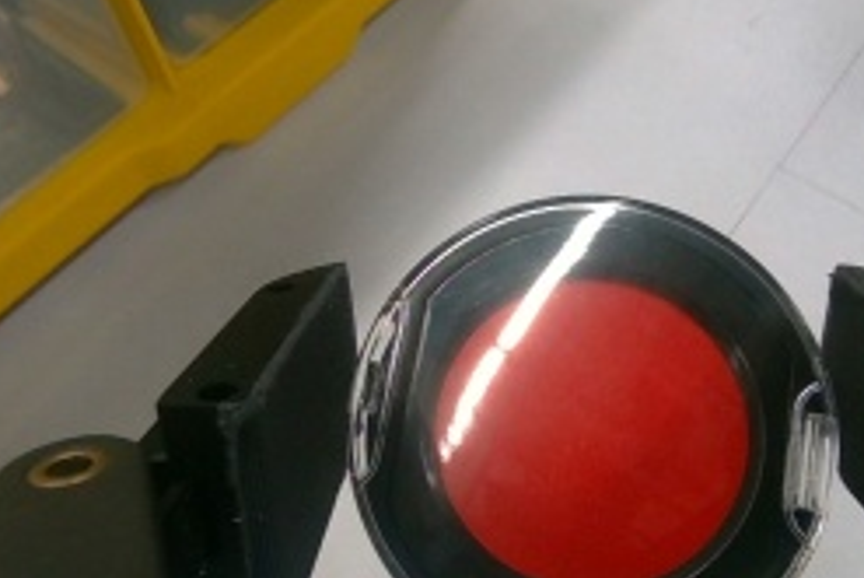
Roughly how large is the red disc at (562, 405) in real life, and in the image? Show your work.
Real span ≈ 3.6 cm
Edge pixels: (482, 325), (705, 548)
Span in the image = sqrt((705 - 482)^2 + (548 - 325)^2) = 315 px
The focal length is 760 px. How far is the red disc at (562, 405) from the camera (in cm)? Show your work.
Distance = focal length * real span / span in the image = 760 * 3.6 / 315 = 8.7 cm
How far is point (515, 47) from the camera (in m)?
0.267
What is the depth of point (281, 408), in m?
0.082
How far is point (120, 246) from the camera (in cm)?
22.1
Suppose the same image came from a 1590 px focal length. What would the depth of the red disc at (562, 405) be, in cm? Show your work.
Distance = focal length * real span / span in the image = 1590 * 3.6 / 315 = 18.2 cm
